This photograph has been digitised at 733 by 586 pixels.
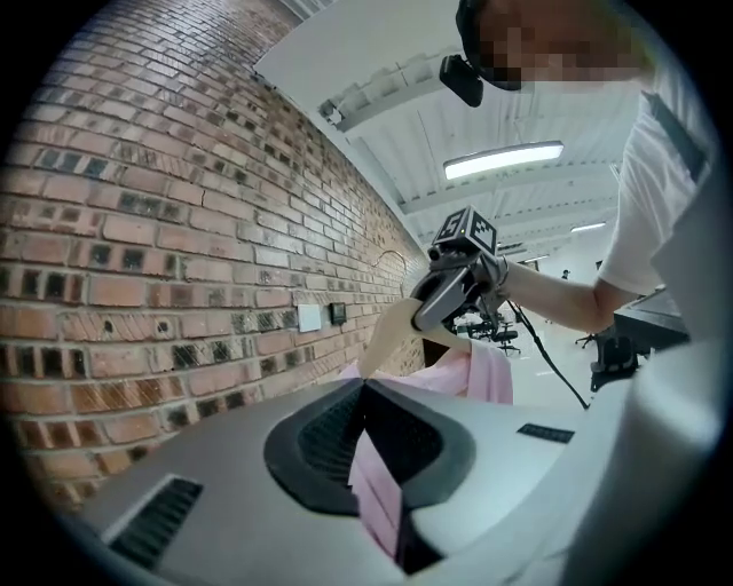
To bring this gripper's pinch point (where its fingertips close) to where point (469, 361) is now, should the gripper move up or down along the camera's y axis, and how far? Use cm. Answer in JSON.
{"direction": "down", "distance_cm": 6.4}

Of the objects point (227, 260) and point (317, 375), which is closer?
point (227, 260)

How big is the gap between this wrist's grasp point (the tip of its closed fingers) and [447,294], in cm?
14.9

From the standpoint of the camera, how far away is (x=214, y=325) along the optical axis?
32.7 centimetres

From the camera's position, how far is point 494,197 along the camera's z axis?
2353mm

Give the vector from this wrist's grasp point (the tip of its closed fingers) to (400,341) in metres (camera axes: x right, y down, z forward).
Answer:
(0.036, 0.011, 0.102)

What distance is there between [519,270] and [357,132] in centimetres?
152.6

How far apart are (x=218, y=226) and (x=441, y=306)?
53.9 centimetres

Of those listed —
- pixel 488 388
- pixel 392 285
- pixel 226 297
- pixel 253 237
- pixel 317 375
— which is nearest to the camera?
pixel 488 388

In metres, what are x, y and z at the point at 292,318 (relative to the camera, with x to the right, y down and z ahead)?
(-0.239, 0.091, 0.536)

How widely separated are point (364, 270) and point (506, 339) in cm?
404.6

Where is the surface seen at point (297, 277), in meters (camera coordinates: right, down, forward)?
(-0.241, -0.047, 0.582)

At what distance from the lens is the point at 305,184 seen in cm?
67.2

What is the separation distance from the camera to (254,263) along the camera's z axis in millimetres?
446

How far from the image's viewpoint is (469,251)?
22.1 cm

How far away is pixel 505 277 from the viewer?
0.770ft

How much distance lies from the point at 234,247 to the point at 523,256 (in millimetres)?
7604

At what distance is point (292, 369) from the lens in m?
0.50

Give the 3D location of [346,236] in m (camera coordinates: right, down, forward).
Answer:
(-0.106, -0.299, 0.913)

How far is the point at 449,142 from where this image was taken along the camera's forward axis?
1373 mm

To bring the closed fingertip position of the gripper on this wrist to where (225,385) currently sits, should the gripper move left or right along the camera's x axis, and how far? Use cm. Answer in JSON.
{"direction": "left", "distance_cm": 34.4}

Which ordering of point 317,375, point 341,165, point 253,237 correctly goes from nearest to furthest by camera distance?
1. point 253,237
2. point 317,375
3. point 341,165

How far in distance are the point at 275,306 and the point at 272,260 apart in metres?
0.14

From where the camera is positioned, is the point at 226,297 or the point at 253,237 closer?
the point at 226,297

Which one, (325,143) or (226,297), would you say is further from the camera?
(325,143)

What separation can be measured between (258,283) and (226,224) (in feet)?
0.61

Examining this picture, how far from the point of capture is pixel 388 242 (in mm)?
1559
